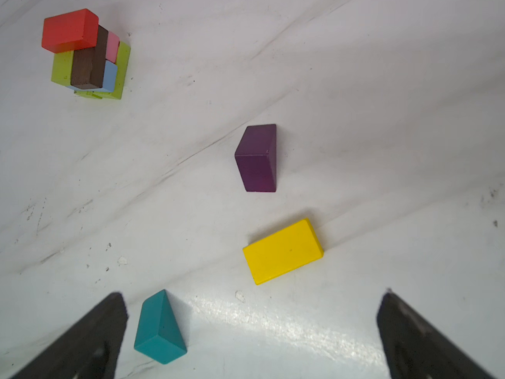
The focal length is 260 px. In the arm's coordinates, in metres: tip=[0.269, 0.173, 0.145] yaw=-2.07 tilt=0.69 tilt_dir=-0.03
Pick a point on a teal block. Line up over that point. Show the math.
Teal block: pixel (160, 341)
Where the gripper would land: (300, 247)
Error right in the image ~ -0.125 m
Error up in the image ~ -0.082 m
Image right, in the arm's axes = (cos(yaw), sin(yaw)) = (cos(-2.07), sin(-2.07)) = (-0.479, -0.878)
Image up, in the arm's axes = (-sin(yaw), cos(yaw)) = (0.878, -0.479)
Move = error right * image right + error up * image up = -0.125 * (-0.479, -0.878) + (-0.082) * (0.878, -0.479) = (-0.012, 0.149) m
New position = tip + move = (0.269, 0.173) + (-0.012, 0.149) = (0.257, 0.322) m
Distance to move = sqrt((-0.012)**2 + 0.149**2) = 0.149 m
Already lined up (within 0.02 m)? 0.149 >= 0.02, so no
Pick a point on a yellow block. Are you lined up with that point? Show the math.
Yellow block: pixel (288, 249)
Where the gripper would land: (300, 247)
Error right in the image ~ -0.010 m
Error up in the image ~ -0.003 m
Image right, in the arm's axes = (cos(yaw), sin(yaw)) = (cos(-2.07), sin(-2.07)) = (-0.479, -0.878)
Image up, in the arm's axes = (-sin(yaw), cos(yaw)) = (0.878, -0.479)
Move = error right * image right + error up * image up = -0.010 * (-0.479, -0.878) + (-0.003) * (0.878, -0.479) = (0.002, 0.010) m
New position = tip + move = (0.269, 0.173) + (0.002, 0.010) = (0.271, 0.183) m
Distance to move = sqrt(0.002**2 + 0.010**2) = 0.010 m
Lined up (within 0.02 m)? 0.010 < 0.02, so yes
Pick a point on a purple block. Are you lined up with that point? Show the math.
Purple block: pixel (255, 154)
Where the gripper would land: (300, 247)
Error right in the image ~ -0.032 m
Error up in the image ~ 0.069 m
Image right, in the arm's axes = (cos(yaw), sin(yaw)) = (cos(-2.07), sin(-2.07)) = (-0.479, -0.878)
Image up, in the arm's axes = (-sin(yaw), cos(yaw)) = (0.878, -0.479)
Move = error right * image right + error up * image up = -0.032 * (-0.479, -0.878) + 0.069 * (0.878, -0.479) = (0.076, -0.005) m
New position = tip + move = (0.269, 0.173) + (0.076, -0.005) = (0.345, 0.168) m
Distance to move = sqrt(0.076**2 + (-0.005)**2) = 0.076 m
Lined up (within 0.02 m)? 0.076 >= 0.02, so no
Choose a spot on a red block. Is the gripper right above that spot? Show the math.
Red block: pixel (69, 30)
Where the gripper would land: (300, 247)
Error right in the image ~ -0.213 m
Error up in the image ~ 0.190 m
Image right, in the arm's axes = (cos(yaw), sin(yaw)) = (cos(-2.07), sin(-2.07)) = (-0.479, -0.878)
Image up, in the arm's axes = (-sin(yaw), cos(yaw)) = (0.878, -0.479)
Move = error right * image right + error up * image up = -0.213 * (-0.479, -0.878) + 0.190 * (0.878, -0.479) = (0.269, 0.096) m
New position = tip + move = (0.269, 0.173) + (0.269, 0.096) = (0.538, 0.269) m
Distance to move = sqrt(0.269**2 + 0.096**2) = 0.286 m
Lined up (within 0.02 m)? 0.286 >= 0.02, so no
